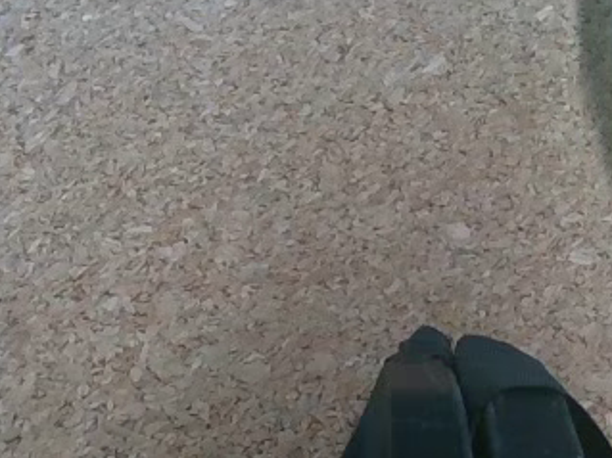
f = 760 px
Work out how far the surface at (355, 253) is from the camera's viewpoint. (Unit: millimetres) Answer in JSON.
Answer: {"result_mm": 117}
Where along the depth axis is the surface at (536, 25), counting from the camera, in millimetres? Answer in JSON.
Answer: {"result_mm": 143}
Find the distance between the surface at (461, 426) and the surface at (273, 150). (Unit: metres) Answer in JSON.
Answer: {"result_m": 0.069}
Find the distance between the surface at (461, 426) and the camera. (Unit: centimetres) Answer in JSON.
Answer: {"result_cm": 7.2}
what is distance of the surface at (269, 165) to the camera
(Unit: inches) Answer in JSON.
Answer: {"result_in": 5.0}
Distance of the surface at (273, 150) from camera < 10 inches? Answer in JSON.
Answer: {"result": true}
